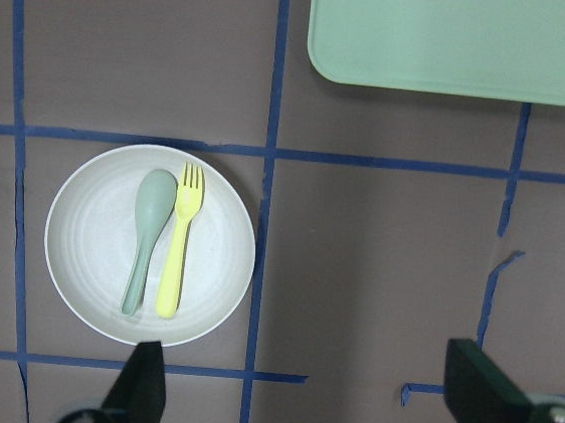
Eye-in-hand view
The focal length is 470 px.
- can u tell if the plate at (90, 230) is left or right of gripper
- From what I can see, left.
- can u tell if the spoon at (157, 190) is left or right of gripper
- From what I can see, left.
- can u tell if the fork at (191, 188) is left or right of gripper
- From what I can see, left.
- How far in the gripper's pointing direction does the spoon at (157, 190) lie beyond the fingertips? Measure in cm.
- Still 31cm.
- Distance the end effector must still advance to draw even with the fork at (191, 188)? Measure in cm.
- 30cm more.
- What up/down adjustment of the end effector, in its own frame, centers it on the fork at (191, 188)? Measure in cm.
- You'd move 3cm up.
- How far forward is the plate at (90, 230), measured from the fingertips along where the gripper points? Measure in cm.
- 31cm ahead.
